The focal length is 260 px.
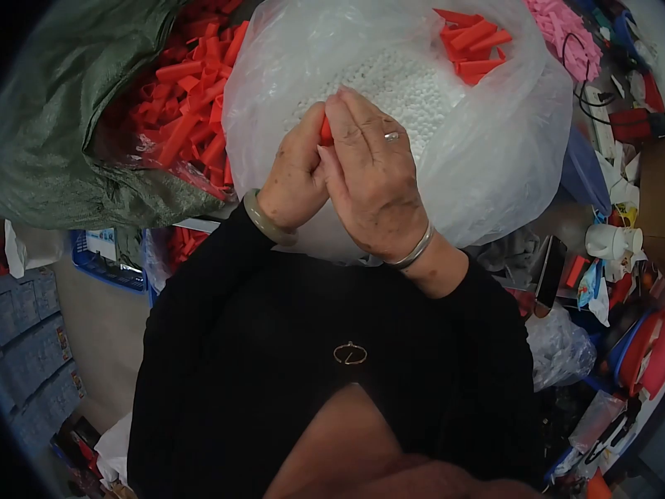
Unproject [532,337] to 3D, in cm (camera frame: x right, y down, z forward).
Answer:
(63.0, 28.5, 59.4)

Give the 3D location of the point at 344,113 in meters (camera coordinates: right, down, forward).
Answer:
(0.007, -0.102, 0.172)

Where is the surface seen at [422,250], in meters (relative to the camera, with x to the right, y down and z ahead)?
(0.081, 0.001, 0.221)

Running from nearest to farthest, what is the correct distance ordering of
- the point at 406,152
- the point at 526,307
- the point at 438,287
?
the point at 406,152
the point at 438,287
the point at 526,307

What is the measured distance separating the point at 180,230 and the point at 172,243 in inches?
2.35

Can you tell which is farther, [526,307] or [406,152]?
[526,307]

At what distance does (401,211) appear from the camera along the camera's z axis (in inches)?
7.56

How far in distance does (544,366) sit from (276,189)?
0.994 m

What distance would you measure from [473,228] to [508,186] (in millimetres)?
77

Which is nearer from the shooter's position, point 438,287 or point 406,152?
point 406,152

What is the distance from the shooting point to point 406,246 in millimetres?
211

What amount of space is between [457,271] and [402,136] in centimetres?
14.1

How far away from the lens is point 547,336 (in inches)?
23.33

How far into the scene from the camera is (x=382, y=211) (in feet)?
0.611

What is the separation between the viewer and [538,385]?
0.570 m

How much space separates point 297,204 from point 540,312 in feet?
2.259

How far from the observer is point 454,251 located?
23.6 centimetres

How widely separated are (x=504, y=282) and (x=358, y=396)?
409 millimetres

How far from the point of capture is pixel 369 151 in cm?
17.4

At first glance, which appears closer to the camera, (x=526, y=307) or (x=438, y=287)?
(x=438, y=287)

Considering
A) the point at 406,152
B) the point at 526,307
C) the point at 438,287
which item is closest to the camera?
the point at 406,152

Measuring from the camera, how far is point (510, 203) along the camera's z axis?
0.271m

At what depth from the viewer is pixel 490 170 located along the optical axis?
0.272m
